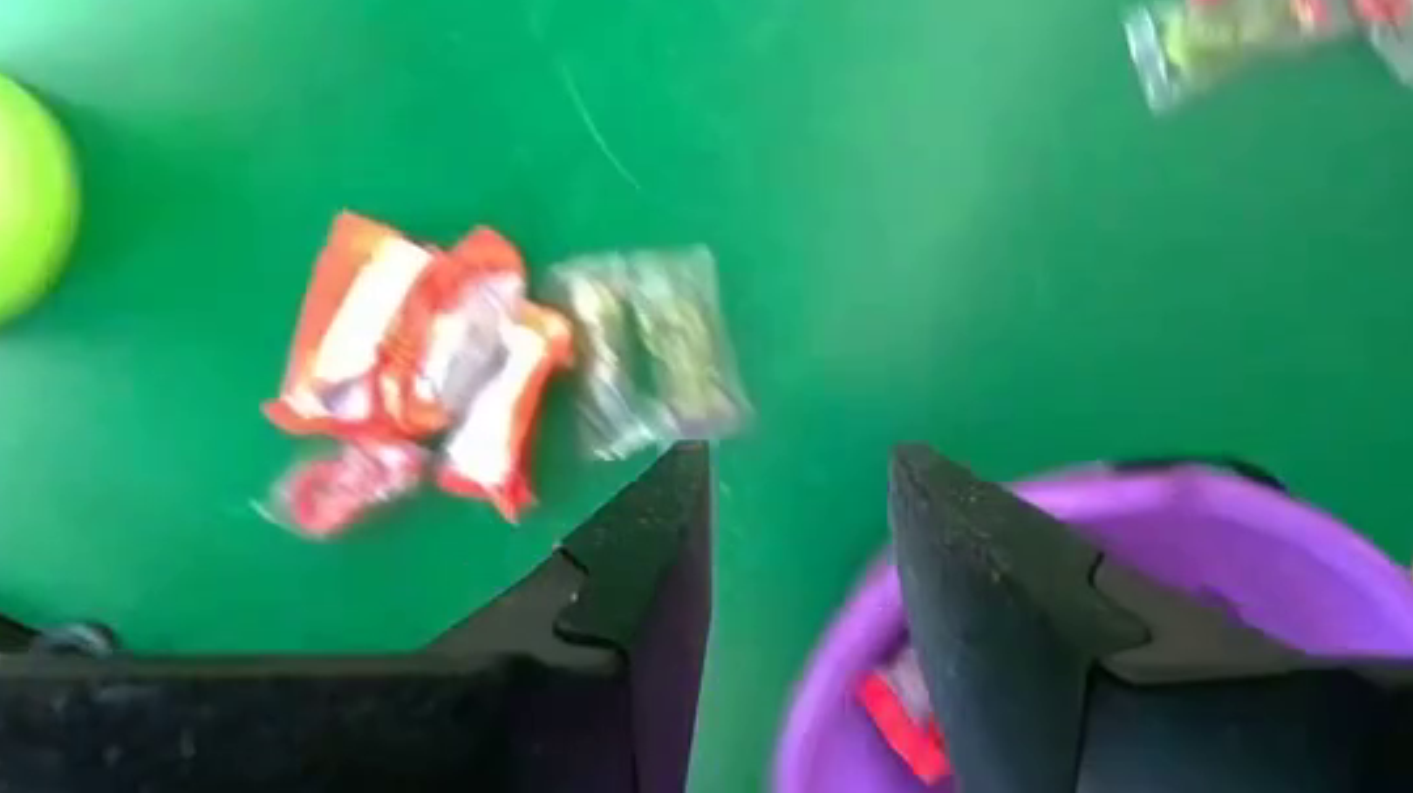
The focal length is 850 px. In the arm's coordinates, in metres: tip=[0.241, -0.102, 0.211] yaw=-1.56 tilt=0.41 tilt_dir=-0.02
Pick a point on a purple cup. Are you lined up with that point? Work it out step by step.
Purple cup: pixel (1275, 566)
Where the gripper would land: (749, 415)
Offset right in the image ≈ 0.119 m
Offset up in the image ≈ -0.032 m
Image right, in the arm's axes = (cos(yaw), sin(yaw)) = (cos(-1.56), sin(-1.56)) = (0.011, -1.000)
Image up, in the arm's axes = (-sin(yaw), cos(yaw)) = (1.000, 0.011)
Move = offset right × image right + offset up × image up = 0.119 × (0.011, -1.000) + (-0.032) × (1.000, 0.011) = (-0.031, -0.119) m
Goal = tip + move = (0.241, -0.102) + (-0.031, -0.119) = (0.210, -0.221) m
Length of the move = √((-0.031)² + (-0.119)²) = 0.123 m
Lined up (within 0.02 m)? 0.123 ≥ 0.02, so no
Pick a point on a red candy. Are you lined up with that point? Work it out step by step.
Red candy: pixel (904, 718)
Where the gripper would land: (749, 415)
Offset right in the image ≈ 0.051 m
Offset up in the image ≈ -0.103 m
Image right, in the arm's axes = (cos(yaw), sin(yaw)) = (cos(-1.56), sin(-1.56)) = (0.011, -1.000)
Image up, in the arm's axes = (-sin(yaw), cos(yaw)) = (1.000, 0.011)
Move = offset right × image right + offset up × image up = 0.051 × (0.011, -1.000) + (-0.103) × (1.000, 0.011) = (-0.102, -0.052) m
Goal = tip + move = (0.241, -0.102) + (-0.102, -0.052) = (0.139, -0.154) m
Length of the move = √((-0.102)² + (-0.052)²) = 0.114 m
Lined up (within 0.02 m)? 0.114 ≥ 0.02, so no
